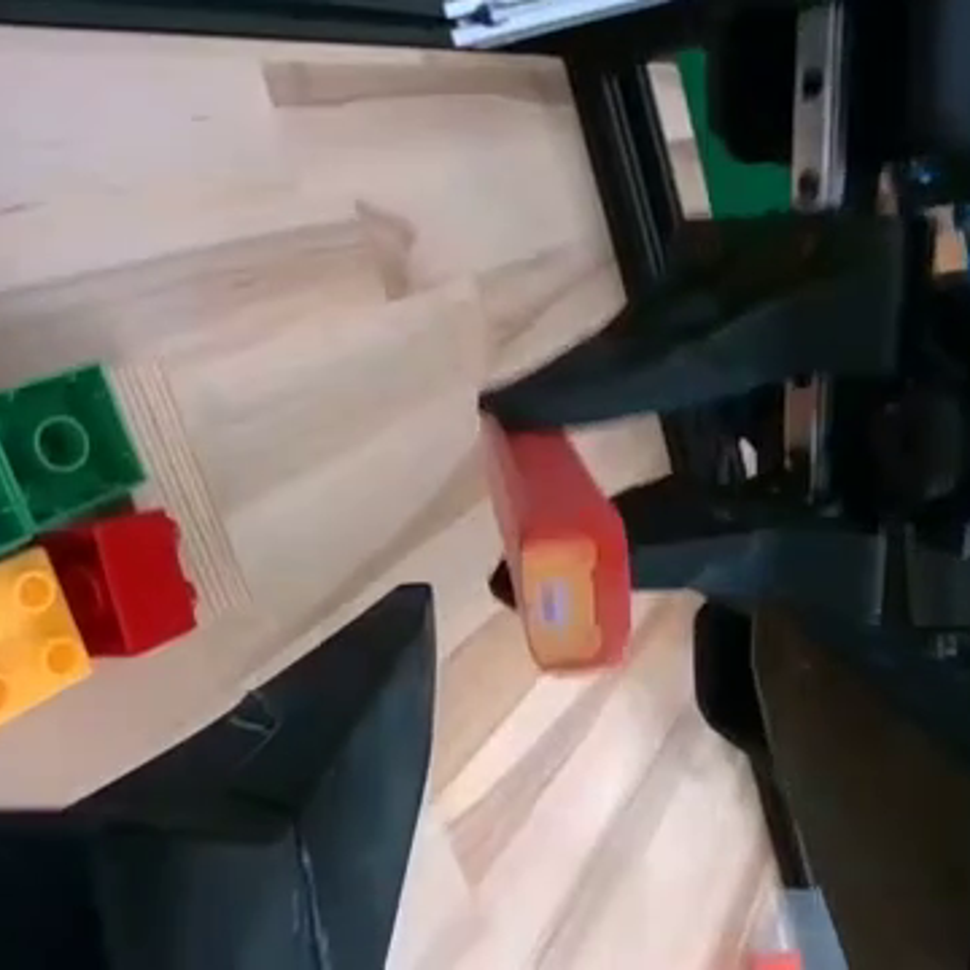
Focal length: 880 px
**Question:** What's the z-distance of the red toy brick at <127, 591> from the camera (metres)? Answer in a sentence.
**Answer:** Relative to the camera, the red toy brick at <127, 591> sits at a depth of 0.201m.

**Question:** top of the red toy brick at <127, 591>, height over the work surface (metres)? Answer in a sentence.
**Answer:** Measured up from the work surface, the highest point of the red toy brick at <127, 591> is at 0.031m.

